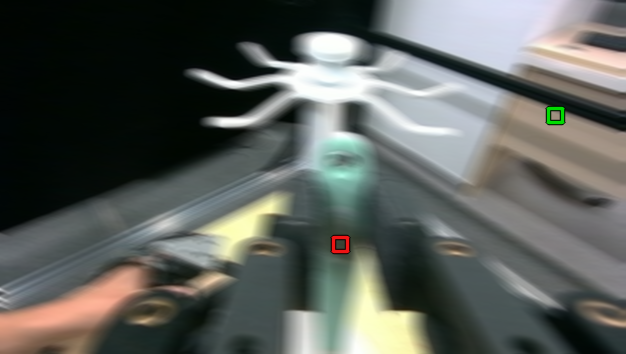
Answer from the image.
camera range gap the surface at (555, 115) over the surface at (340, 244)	106.7 cm
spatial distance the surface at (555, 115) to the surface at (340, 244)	141.6 cm
